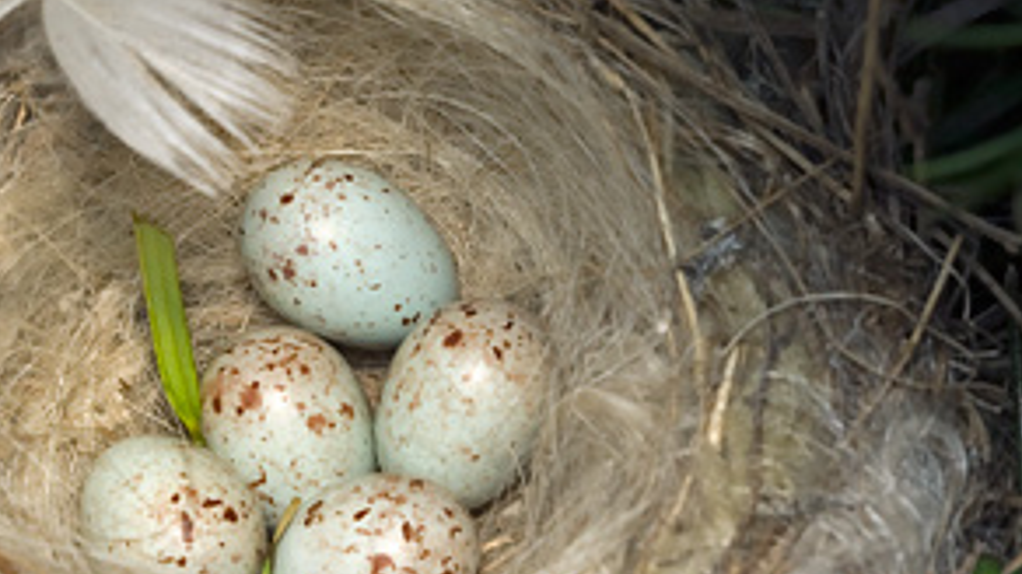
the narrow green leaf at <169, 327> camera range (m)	0.224
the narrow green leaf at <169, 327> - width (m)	0.003
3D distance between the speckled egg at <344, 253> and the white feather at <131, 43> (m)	0.029
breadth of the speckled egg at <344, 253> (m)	0.015
